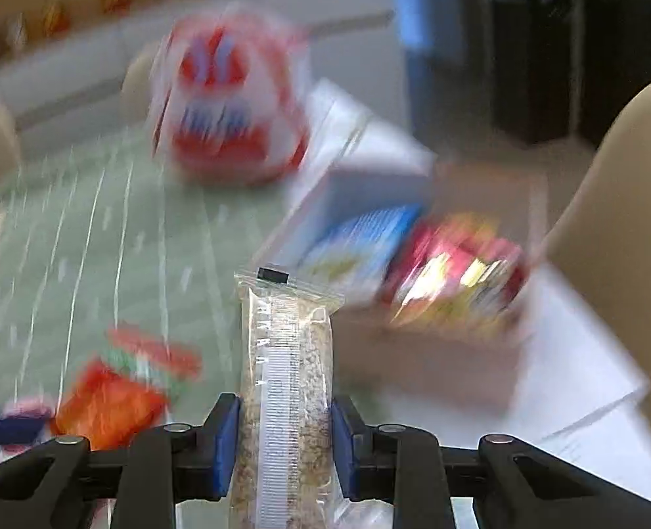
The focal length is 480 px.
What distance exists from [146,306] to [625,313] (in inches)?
24.09

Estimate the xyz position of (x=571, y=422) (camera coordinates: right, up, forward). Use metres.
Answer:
(0.163, -0.100, 0.280)

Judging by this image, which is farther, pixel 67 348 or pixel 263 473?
pixel 67 348

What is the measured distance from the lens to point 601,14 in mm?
1739

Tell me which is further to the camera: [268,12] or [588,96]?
[588,96]

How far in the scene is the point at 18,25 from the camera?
127.8cm

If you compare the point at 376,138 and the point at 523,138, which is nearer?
the point at 376,138

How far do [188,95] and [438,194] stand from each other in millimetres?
306

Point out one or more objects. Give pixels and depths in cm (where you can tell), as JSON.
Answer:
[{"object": "clear oat bar", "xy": [286, 411]}, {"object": "worktop", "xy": [92, 240], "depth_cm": 55.1}, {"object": "pink box", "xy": [441, 359], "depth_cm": 29.1}]

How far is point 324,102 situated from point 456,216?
15.98 inches

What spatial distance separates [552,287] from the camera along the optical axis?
0.378m

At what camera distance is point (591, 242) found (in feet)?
2.185

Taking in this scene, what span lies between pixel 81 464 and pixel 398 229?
350 mm

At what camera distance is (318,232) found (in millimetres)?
447

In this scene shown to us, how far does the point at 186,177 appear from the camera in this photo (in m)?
0.640

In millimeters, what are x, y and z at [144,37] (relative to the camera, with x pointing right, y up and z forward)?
(-525, 686, 1282)

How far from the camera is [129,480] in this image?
0.223 feet

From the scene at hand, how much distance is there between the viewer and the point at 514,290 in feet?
1.152
